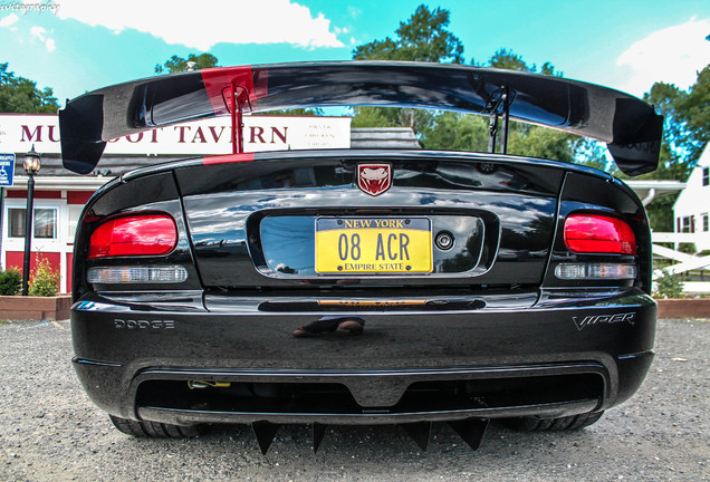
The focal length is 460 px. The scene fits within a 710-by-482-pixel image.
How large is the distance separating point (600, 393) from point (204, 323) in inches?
49.9

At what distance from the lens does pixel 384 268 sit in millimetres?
1425

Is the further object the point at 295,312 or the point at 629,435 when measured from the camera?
the point at 629,435

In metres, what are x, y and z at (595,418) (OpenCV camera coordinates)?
(1.03, 0.76, 1.96)

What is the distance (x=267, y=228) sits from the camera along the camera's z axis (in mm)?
1466

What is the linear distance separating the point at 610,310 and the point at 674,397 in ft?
5.79

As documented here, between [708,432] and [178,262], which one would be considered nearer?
[178,262]

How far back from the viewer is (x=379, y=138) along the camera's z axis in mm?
10883

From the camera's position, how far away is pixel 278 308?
4.46 feet

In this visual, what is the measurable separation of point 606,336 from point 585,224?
1.22ft

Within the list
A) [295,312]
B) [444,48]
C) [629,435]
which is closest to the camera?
[295,312]

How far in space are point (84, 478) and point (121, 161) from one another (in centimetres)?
1029

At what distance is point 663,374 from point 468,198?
2760 millimetres

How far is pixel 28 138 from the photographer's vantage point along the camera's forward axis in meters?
10.9

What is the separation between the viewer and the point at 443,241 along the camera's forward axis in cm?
147

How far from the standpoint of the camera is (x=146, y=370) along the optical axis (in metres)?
1.38

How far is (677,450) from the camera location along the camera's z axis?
1.88 m

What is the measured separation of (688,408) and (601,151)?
55.0 metres

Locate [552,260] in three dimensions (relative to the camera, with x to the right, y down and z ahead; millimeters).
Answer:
(644, 64, 1496)

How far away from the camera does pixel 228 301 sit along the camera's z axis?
4.56 feet

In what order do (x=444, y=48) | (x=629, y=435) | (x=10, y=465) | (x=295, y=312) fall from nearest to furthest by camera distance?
(x=295, y=312) < (x=10, y=465) < (x=629, y=435) < (x=444, y=48)

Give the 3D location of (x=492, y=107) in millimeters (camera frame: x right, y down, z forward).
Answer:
(746, -722, 2477)
